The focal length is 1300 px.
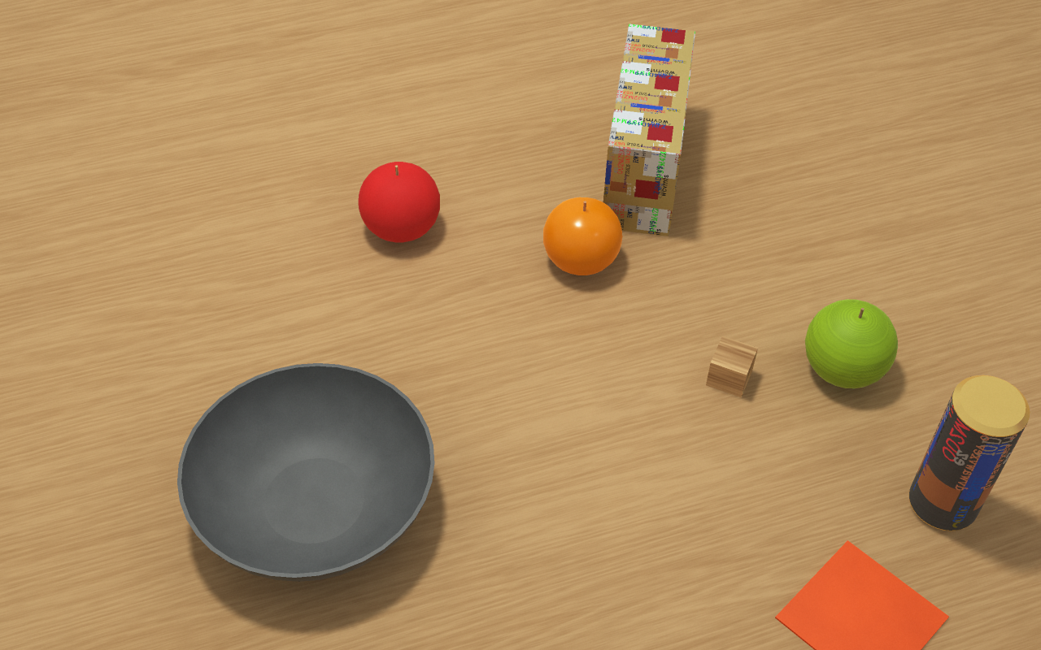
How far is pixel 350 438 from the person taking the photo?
1.032 meters

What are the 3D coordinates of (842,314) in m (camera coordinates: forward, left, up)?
(1.048, -0.258, 0.009)

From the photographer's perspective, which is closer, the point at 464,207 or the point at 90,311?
the point at 90,311

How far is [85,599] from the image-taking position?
95.1cm

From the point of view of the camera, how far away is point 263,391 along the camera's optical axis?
1.022 m

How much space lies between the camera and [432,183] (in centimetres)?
115.4

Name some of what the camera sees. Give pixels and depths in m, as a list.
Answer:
- box [648, 127]: 1.133 m
- can [968, 452]: 0.917 m

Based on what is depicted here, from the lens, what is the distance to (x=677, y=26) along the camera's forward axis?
1.388 meters

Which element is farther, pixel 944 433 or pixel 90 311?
pixel 90 311

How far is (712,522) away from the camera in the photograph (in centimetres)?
99.9

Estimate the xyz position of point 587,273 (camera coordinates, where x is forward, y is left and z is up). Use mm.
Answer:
(1136, -58, 45)

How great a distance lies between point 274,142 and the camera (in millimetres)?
1264

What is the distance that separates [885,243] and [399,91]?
1.634 feet

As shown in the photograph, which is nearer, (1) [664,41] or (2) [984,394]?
(2) [984,394]

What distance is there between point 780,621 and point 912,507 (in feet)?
0.484

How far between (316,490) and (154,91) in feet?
1.695

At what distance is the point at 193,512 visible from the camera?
95.1 centimetres

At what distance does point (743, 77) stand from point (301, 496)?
2.118 feet
